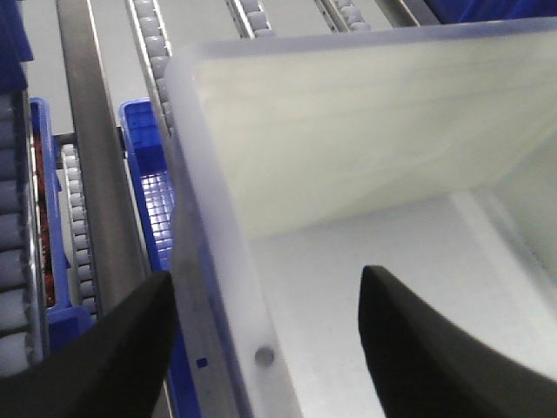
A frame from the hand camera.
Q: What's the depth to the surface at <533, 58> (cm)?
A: roughly 30.0 centimetres
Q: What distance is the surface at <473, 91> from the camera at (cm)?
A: roughly 30.9 centimetres
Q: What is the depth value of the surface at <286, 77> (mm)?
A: roughly 237 millimetres
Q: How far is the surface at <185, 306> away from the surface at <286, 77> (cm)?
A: roughly 18.4 centimetres
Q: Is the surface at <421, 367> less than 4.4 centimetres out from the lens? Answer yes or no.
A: no
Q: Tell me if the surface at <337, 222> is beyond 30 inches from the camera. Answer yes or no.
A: no
